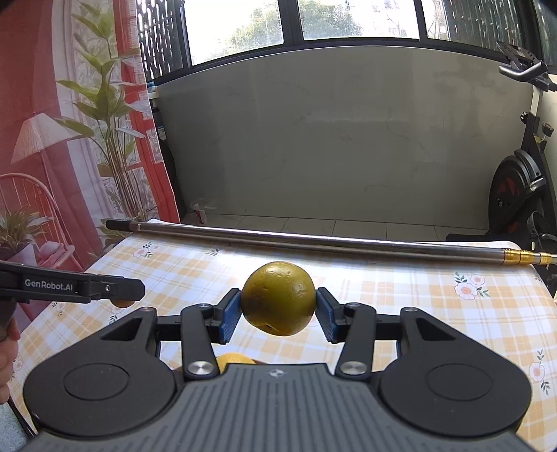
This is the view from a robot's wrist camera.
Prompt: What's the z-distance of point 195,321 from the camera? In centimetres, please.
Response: Somewhere near 8.4 centimetres.

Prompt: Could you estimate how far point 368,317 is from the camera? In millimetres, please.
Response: Depth: 87 millimetres.

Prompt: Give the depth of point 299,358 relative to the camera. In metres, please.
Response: Looks like 0.273 metres.

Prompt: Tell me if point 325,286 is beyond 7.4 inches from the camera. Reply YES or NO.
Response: YES

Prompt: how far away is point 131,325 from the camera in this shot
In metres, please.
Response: Somewhere near 0.075 metres.

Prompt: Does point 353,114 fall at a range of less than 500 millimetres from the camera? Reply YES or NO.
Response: NO

